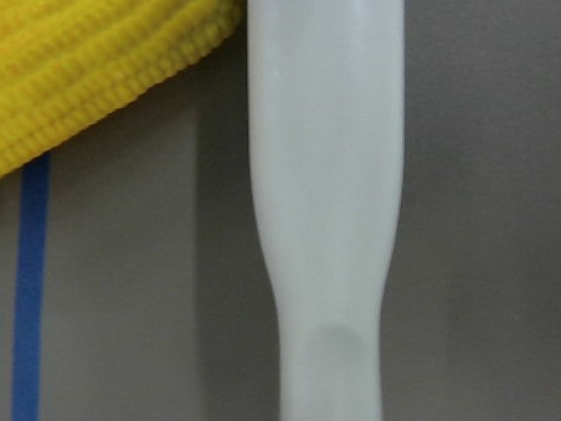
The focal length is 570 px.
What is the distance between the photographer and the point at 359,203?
12.1 centimetres

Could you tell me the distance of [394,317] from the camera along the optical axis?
202mm

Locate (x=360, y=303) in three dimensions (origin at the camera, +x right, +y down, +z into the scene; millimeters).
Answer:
(17, 20, 122)

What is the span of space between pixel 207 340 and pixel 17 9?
12.3 cm

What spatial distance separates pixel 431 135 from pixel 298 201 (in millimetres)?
96

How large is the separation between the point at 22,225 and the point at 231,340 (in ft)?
0.28

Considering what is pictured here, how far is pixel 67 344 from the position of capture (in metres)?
0.21

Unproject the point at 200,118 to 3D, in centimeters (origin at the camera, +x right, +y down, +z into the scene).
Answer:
(-2.8, -3.2, 20.1)

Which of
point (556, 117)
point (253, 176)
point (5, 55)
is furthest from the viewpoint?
point (556, 117)

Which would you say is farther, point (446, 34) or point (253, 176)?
point (446, 34)

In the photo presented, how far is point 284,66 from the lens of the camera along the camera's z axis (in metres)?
0.12

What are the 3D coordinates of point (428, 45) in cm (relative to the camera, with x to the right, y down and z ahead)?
(5.2, -5.8, 20.0)

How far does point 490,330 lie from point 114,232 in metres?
0.14

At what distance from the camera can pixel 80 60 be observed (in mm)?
163

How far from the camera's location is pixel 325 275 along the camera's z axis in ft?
0.39

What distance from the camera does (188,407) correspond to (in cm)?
20.5

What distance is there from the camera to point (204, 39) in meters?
0.17

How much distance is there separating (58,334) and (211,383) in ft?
0.19

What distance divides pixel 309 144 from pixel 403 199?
8.9 centimetres

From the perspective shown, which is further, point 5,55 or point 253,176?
point 5,55

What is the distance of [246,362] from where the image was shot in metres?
0.20

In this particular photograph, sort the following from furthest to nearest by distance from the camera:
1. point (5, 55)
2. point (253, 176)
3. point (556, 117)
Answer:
point (556, 117), point (5, 55), point (253, 176)

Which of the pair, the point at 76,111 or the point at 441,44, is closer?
the point at 76,111
